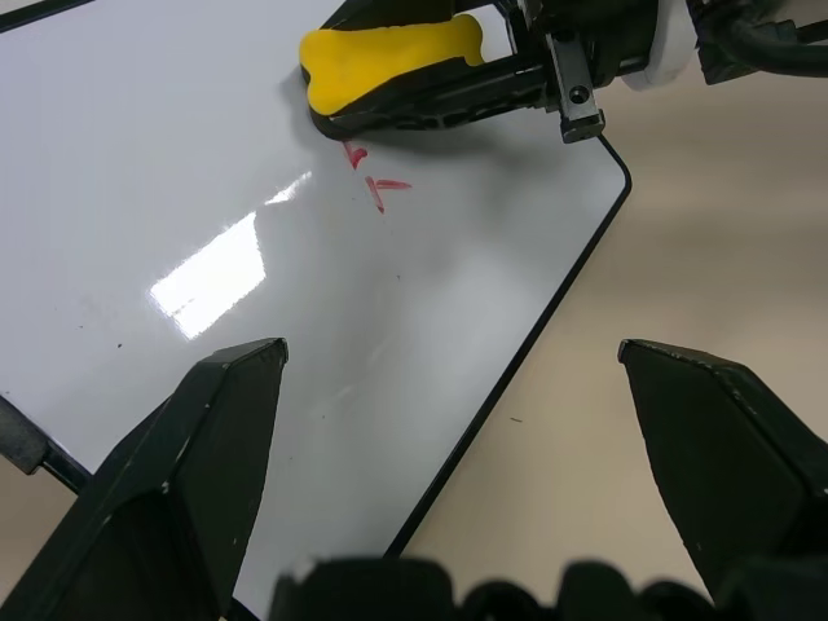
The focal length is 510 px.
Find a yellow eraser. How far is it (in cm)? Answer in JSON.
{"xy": [346, 64], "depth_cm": 17.1}
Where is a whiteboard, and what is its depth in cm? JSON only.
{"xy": [185, 220], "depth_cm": 15.3}
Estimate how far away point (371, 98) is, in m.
0.17
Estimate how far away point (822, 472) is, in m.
0.06
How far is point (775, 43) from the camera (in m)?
0.14
